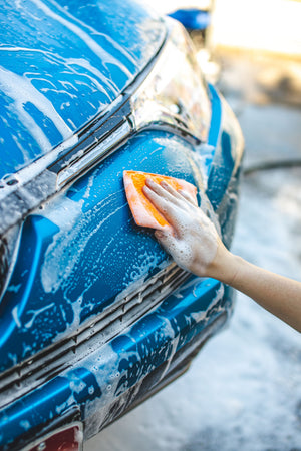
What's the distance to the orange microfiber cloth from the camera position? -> 1.040 metres
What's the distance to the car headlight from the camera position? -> 1.259 metres
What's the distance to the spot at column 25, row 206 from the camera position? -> 0.938 metres
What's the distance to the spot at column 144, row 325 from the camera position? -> 1.023 metres
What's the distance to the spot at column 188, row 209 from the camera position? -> 1.071 metres
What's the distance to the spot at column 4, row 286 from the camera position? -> 0.903 metres
